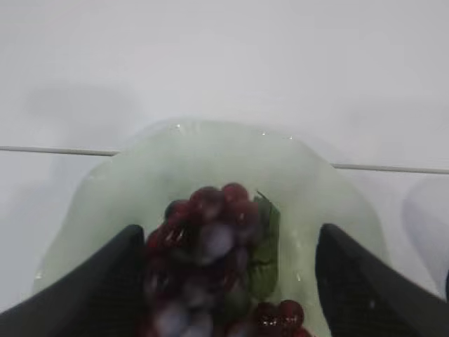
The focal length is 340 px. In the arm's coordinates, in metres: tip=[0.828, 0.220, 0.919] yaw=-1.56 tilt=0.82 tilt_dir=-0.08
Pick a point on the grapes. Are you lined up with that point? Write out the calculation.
Grapes: at (210, 238)
Going straight down, the gripper lands at: (214, 276)
Gap right in the image ≈ -0.004 m
Gap up in the image ≈ 0.016 m
Image right, in the arm's axes = (cos(yaw), sin(yaw)) = (cos(-1.56), sin(-1.56)) = (0.011, -1.000)
Image up, in the arm's axes = (-sin(yaw), cos(yaw)) = (1.000, 0.011)
Move = gap right × image right + gap up × image up = -0.004 × (0.011, -1.000) + 0.016 × (1.000, 0.011) = (0.016, 0.004) m
Target = tip + move = (0.828, 0.220) + (0.016, 0.004) = (0.844, 0.224) m
Distance to move = √(0.016² + 0.004²) = 0.016 m
Lined up (within 0.02 m)? 0.016 < 0.02, so yes
